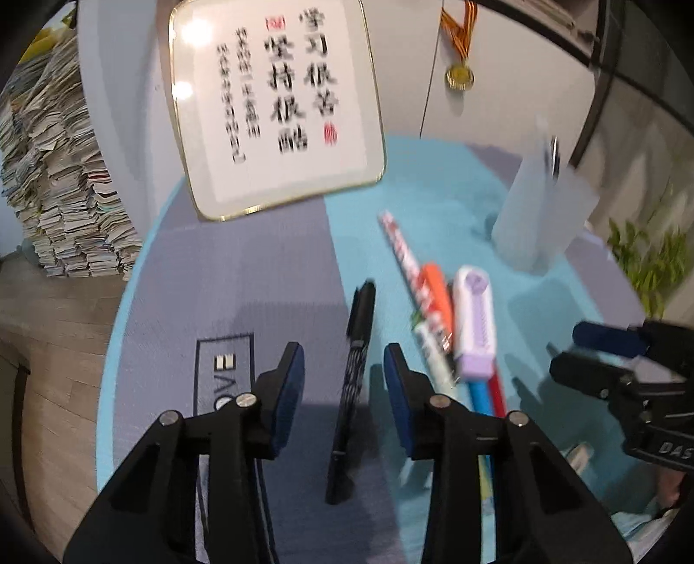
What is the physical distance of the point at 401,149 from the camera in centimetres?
33.3

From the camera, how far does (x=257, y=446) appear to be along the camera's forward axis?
2.41 inches

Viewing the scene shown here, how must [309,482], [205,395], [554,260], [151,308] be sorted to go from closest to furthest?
[309,482], [205,395], [151,308], [554,260]

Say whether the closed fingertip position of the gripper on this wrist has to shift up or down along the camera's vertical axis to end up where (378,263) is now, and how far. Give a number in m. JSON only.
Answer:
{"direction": "up", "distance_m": 0.050}

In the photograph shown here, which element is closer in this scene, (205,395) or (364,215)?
(205,395)

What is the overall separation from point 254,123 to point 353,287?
16.5 centimetres

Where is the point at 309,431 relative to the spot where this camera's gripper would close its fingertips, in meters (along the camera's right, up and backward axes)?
(-0.020, -0.044, 0.007)

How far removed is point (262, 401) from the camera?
76mm

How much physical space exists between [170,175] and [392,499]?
0.666m

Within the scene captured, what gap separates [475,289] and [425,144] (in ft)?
0.986

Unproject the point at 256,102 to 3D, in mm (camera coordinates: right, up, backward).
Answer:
(-80, 157, -183)

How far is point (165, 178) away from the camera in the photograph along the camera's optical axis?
47.1 cm

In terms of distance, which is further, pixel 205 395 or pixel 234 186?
pixel 234 186

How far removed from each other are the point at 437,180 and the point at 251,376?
28.2 centimetres

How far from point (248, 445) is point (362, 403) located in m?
0.085

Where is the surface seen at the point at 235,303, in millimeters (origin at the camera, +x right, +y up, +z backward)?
(-76, -14, -168)

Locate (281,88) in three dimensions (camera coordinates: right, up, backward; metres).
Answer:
(-0.059, 0.173, -0.185)

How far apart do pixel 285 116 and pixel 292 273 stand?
0.142 m

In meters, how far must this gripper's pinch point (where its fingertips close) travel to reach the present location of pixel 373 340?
0.034

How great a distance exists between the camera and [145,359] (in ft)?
0.438

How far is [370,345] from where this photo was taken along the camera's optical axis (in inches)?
6.22

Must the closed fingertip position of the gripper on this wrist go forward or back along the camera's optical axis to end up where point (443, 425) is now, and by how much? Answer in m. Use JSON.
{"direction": "back", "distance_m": 0.066}

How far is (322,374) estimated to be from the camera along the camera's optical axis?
144mm

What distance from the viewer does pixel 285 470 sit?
0.109 metres

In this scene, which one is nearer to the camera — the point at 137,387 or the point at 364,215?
the point at 137,387

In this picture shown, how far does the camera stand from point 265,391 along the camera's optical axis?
8.1 cm

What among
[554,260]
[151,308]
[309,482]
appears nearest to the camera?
[309,482]
